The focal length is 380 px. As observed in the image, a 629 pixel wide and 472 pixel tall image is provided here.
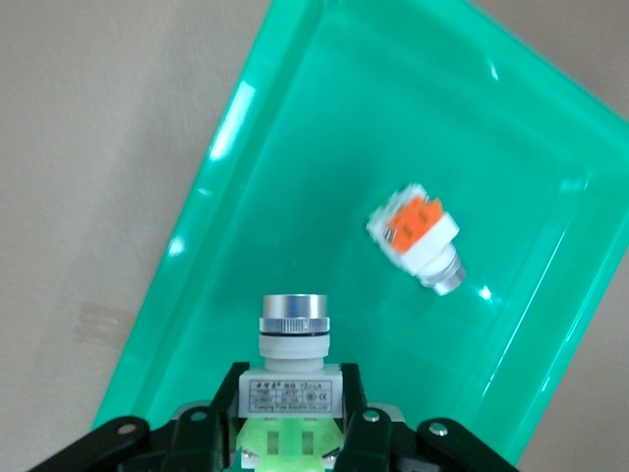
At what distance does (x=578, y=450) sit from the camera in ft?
1.014

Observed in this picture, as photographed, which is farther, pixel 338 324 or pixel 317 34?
pixel 338 324

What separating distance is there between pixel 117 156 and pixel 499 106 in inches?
8.61

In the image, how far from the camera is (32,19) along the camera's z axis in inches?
6.74

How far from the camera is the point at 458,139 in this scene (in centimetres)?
23.5

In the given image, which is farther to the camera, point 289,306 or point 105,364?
point 105,364

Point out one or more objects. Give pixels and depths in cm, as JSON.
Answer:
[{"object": "tray", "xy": [296, 147], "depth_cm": 21.1}]

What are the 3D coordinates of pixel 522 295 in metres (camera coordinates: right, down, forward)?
(0.145, 0.039, 0.267)

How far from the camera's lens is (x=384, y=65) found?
0.707ft

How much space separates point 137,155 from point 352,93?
12.0cm

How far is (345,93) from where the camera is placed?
213 millimetres

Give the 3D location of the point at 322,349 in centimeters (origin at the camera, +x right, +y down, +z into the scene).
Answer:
(0.2, 4.0, 13.9)

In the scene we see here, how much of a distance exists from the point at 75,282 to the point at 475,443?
0.636 feet

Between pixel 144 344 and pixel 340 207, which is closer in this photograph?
pixel 144 344

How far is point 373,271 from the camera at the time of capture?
23.6cm

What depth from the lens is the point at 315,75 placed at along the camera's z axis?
0.678 feet

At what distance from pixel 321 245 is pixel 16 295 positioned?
0.159 metres

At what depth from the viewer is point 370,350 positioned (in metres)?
0.245
